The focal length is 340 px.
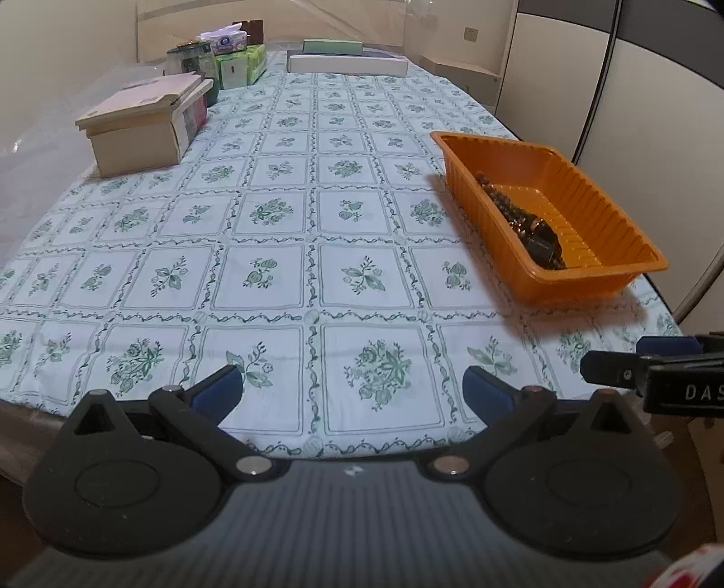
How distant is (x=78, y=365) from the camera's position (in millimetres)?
183

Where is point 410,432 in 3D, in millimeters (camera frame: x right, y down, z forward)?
(33, 85, 183)

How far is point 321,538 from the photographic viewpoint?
41mm

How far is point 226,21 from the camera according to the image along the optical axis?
1.310 metres

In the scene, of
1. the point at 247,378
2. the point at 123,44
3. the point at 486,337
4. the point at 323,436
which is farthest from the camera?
the point at 123,44

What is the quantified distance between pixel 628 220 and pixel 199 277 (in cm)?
44.1

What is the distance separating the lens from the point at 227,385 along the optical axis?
118 millimetres

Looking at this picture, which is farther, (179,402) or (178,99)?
(178,99)

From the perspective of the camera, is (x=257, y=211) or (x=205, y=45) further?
(x=205, y=45)

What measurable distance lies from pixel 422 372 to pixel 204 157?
420mm

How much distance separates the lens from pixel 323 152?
1.458 feet

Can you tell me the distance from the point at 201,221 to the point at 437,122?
47.9cm

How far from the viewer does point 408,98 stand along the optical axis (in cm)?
67.5

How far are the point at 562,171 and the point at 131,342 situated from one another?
0.517m

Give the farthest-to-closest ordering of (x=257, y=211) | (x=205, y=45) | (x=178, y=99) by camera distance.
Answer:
(x=205, y=45)
(x=178, y=99)
(x=257, y=211)

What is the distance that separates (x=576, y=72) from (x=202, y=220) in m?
1.665

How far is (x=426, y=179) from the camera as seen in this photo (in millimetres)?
409

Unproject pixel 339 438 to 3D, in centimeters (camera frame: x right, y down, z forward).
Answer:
(-0.8, 8.6, 17.8)

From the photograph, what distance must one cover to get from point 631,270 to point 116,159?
2.141 ft

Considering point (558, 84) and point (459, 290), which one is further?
point (558, 84)

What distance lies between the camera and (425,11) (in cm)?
138.4

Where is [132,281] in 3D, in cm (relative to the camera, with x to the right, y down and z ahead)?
(-19.6, -0.5, 25.3)

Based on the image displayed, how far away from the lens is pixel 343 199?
0.359m
